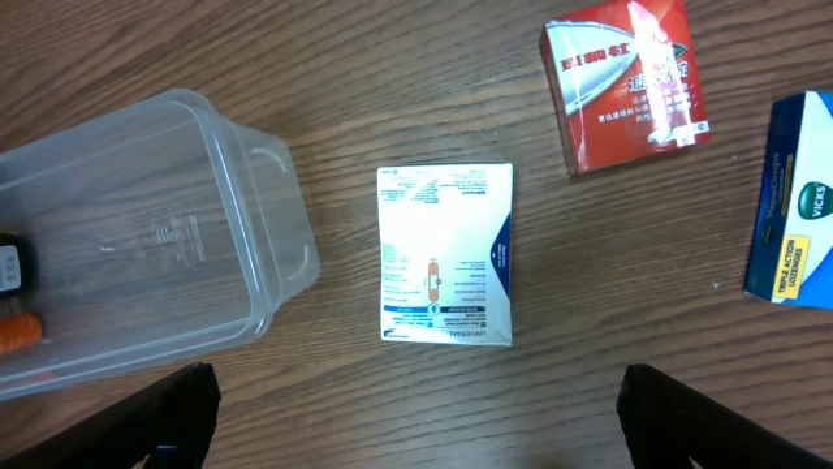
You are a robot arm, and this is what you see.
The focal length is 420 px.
The red box at pixel (617, 51) is the target. Which way does the container at pixel (151, 202) have to move in the image to reach it, right or left? -> right
down or up in the image to keep the gripper away from the red box at pixel (617, 51)? -> down
Tell me whether the red box at pixel (617, 51) needs to go down or up in the image to reach the container at pixel (151, 202). -> down
